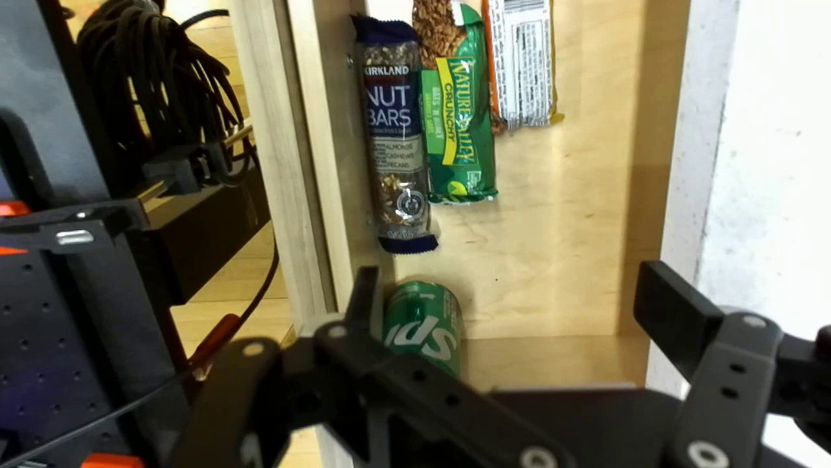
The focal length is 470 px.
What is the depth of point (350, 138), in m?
0.278
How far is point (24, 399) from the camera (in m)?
0.313
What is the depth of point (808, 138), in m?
0.164
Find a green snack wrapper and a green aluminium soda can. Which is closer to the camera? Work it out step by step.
Green snack wrapper: at (454, 83), depth ~ 28.0 cm
Green aluminium soda can: at (422, 306), depth ~ 32.9 cm
Compare the depths: 28.0 < 32.9
Closer to the camera: green snack wrapper
